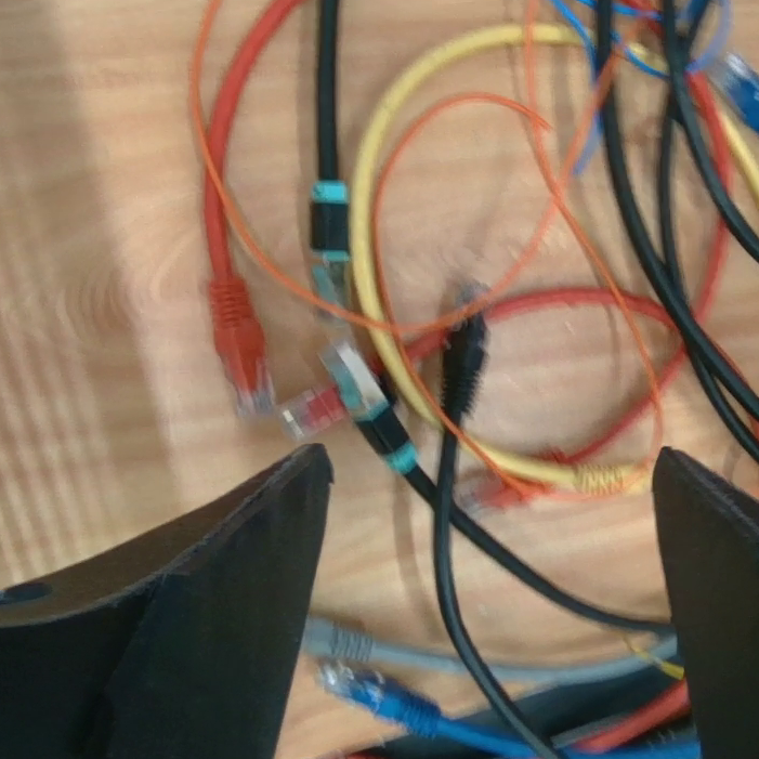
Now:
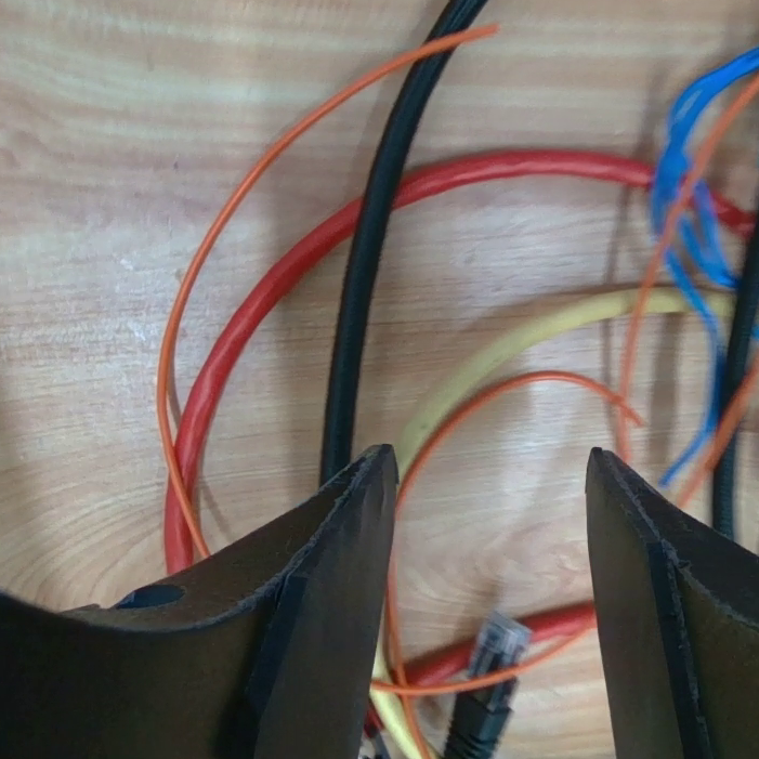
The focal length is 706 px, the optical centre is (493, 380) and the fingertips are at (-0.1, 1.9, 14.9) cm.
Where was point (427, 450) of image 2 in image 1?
[392, 160]
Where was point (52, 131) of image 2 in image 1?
out of view
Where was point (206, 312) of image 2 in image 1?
[221, 52]
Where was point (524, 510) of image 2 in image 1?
[475, 210]
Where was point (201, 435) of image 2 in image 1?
[223, 148]
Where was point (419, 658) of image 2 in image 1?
[413, 341]
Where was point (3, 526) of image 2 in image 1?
[83, 223]
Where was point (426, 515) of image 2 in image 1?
[399, 215]
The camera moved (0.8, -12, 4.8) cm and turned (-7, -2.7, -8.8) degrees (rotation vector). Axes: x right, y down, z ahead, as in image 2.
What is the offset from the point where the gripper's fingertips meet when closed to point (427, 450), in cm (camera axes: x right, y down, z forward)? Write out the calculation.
In image 1: (392, 160)
Lens distortion: small
Corrected for the turn = (392, 160) rotated by (7, 2.7, 8.8) degrees = (465, 52)
Shift in y = 52 - 450 = -398 px
Pixels from centre = 52 - 380 = -328 px
Depth = (focal length * move down - pixels from centre * move ahead) / shift = (706 * (-12) - (-328) * 4.8) / (-398) = (-8472 - (-1574.4)) / (-398) = -6897.6 / (-398) = 17.3 cm
Right of the camera = (x - centre x) * depth / focal length = (427 - 493) * 17.3 / 706 = -1.6 cm
Down from the camera = (y - centre y) * depth / focal length = (450 - 380) * 17.3 / 706 = 1.7 cm
From the fingertips = (right, down, depth) - fingertips = (-1.6, 1.7, 17.3) - (-0.1, 1.9, 14.9) = (-1.5, -0.2, 2.4) cm
Between the fingers? no
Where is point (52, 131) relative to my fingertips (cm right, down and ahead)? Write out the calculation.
In image 1: out of view, so can't triangulate
Estimated depth ~ 13.5 cm
Right of the camera ~ -8.6 cm
Down from the camera ~ -4.8 cm
From the fingertips = (right, down, depth) - fingertips = (-8.6, -4.8, 13.5) - (-0.1, 1.9, 14.9) = (-8.5, -6.7, -1.4) cm
Between the fingers? no
